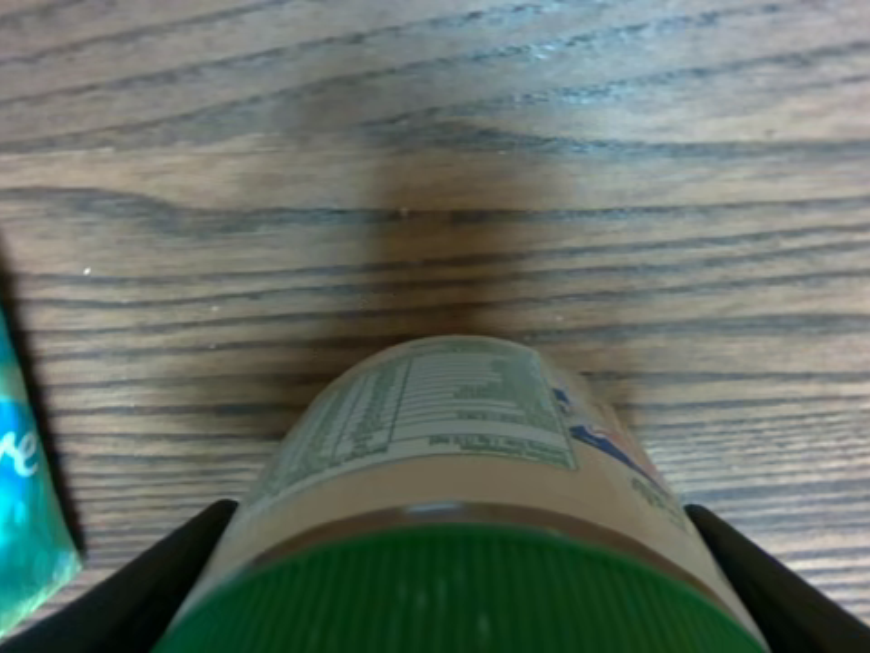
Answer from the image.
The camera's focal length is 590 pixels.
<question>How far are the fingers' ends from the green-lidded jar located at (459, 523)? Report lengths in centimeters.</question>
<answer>about 4.0 centimeters</answer>
